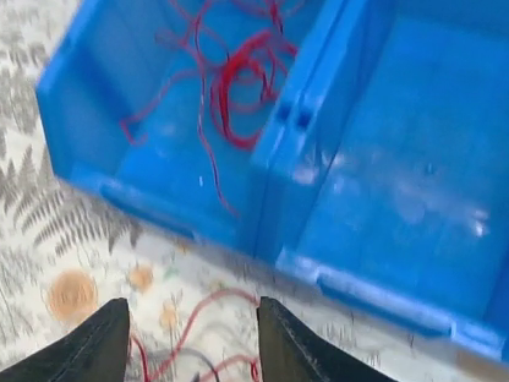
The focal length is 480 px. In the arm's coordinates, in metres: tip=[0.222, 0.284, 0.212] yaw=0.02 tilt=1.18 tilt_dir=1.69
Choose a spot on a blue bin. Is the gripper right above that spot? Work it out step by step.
Blue bin: pixel (426, 194)
Going straight down, the gripper lands at: (263, 355)
Offset right in the image ≈ 0.115 m
Offset up in the image ≈ 0.106 m
Image right, in the arm's axes = (cos(yaw), sin(yaw)) = (cos(0.02), sin(0.02)) = (1.000, 0.020)
Image up, in the arm's axes = (-sin(yaw), cos(yaw)) = (-0.020, 1.000)
Move = offset right * image right + offset up * image up = 0.115 * (1.000, 0.020) + 0.106 * (-0.020, 1.000) = (0.113, 0.108) m
Target = tip + move = (0.222, 0.284) + (0.113, 0.108) = (0.335, 0.392) m
Length of the move = sqrt(0.113^2 + 0.108^2) = 0.156 m
Lined up (within 0.02 m)? 0.156 >= 0.02, so no
